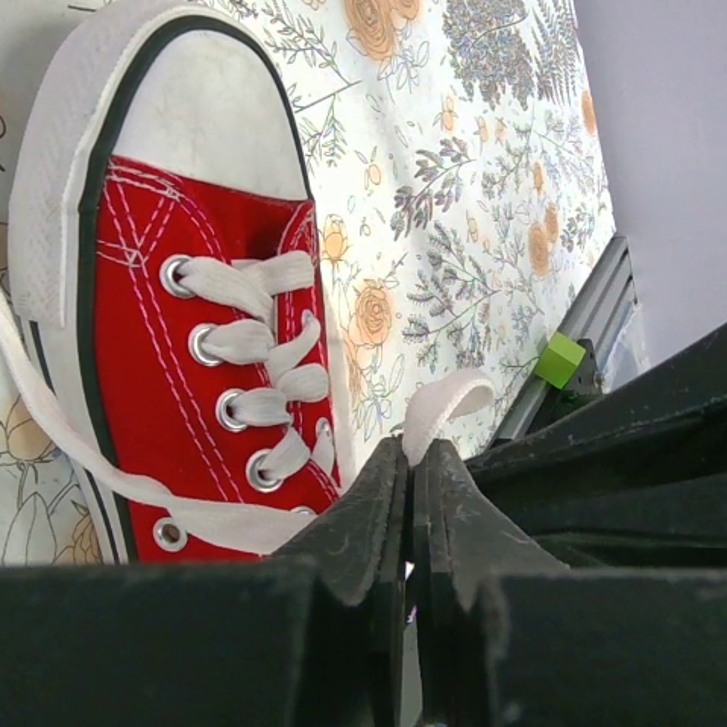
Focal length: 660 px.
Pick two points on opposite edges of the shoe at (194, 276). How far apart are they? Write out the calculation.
True size ≈ 8.5 cm
Opposite edges: (0, 345), (315, 234)
Size in pixels = √((315 - 0)² + (345 - 234)²) = 334 px
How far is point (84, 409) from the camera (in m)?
0.145
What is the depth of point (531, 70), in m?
0.488
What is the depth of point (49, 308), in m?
0.145
